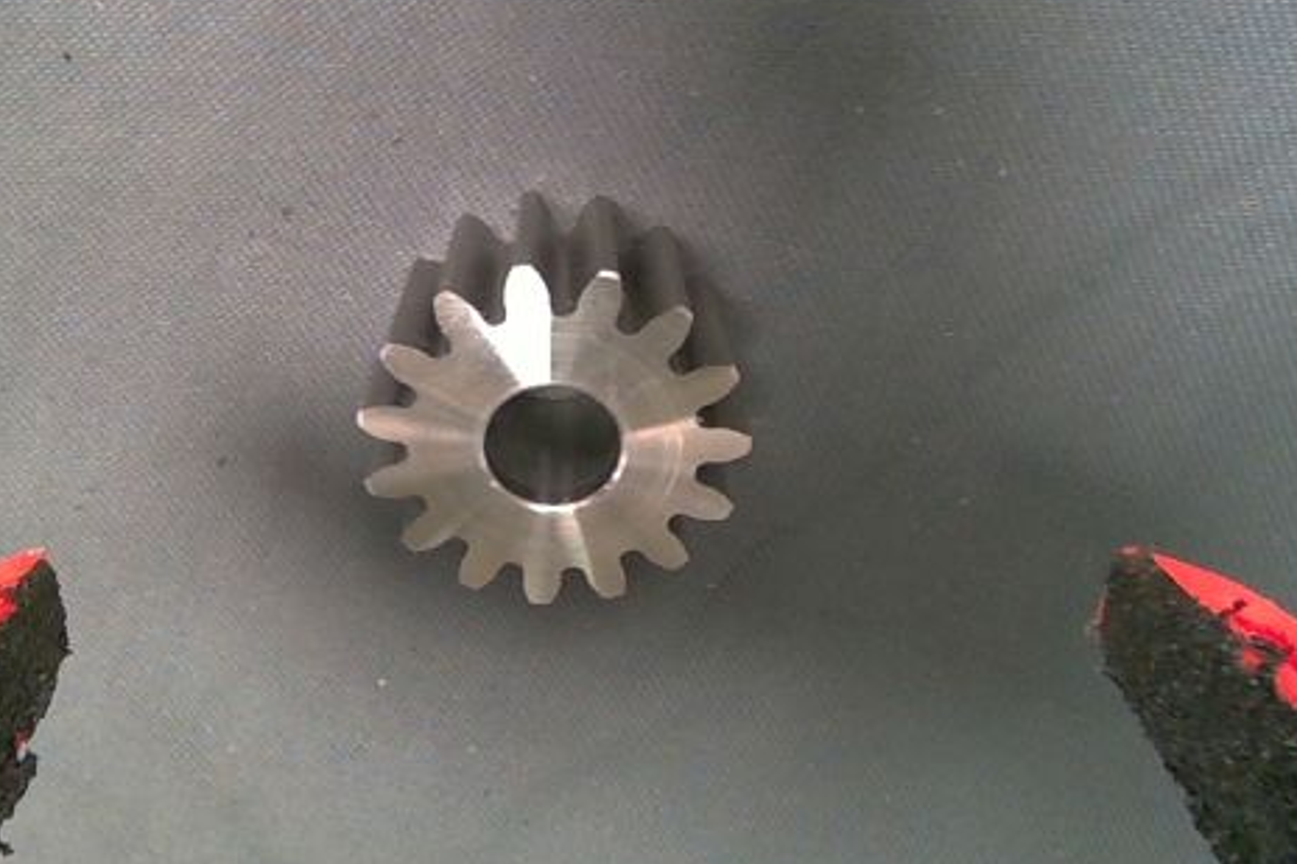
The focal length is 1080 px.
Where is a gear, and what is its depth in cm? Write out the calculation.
Location: (554, 359)
Edges: (391, 338), (723, 464)
Apparent span = sqrt((723 - 391)^2 + (464 - 338)^2) = 355 px
Actual span ≈ 3.8 cm
Depth = focal length * actual span / apparent span = 1080 * 3.8 / 355 = 11.6 cm
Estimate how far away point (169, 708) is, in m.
0.17
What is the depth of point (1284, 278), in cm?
12.9
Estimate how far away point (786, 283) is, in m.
0.13
